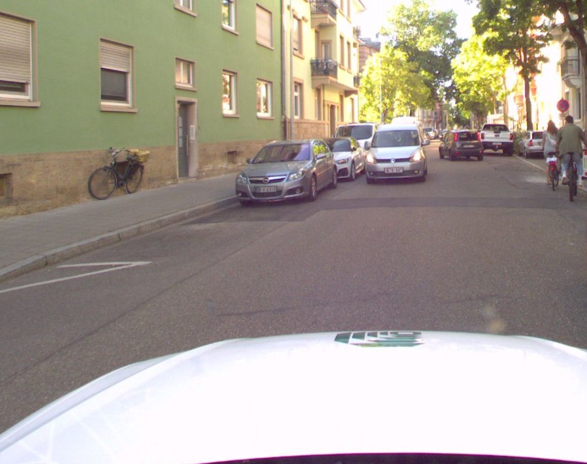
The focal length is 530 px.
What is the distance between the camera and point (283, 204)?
12.0 metres

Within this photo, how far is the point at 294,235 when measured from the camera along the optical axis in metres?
8.34

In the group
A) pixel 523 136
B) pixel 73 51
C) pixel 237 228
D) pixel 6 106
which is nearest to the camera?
pixel 237 228

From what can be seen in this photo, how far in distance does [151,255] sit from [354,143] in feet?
37.9

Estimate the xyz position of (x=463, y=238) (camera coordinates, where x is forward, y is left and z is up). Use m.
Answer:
(7.31, -2.40, -0.10)

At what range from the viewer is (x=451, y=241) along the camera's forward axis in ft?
23.3

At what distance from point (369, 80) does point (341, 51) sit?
100 feet

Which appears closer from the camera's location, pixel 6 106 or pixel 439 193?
pixel 6 106

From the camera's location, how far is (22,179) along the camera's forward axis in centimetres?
1049

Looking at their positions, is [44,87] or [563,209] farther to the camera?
[44,87]

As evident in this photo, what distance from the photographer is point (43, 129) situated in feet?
35.7

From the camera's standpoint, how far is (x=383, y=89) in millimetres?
57408

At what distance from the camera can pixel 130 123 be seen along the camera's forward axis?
1342 cm

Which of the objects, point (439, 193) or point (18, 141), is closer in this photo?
point (18, 141)

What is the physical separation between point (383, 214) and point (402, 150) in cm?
631

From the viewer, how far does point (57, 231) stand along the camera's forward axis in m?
9.19

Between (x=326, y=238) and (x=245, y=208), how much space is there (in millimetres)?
4319

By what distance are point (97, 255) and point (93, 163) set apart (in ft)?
16.2

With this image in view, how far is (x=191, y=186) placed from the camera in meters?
15.2

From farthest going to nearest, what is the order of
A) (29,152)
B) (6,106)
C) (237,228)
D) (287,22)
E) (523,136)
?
(523,136)
(287,22)
(29,152)
(6,106)
(237,228)

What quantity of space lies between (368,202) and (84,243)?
5518 millimetres

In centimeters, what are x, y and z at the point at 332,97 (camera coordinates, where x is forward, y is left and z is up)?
(3264, -252, 831)

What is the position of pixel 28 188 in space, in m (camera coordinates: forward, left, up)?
(10.67, 4.80, 0.87)
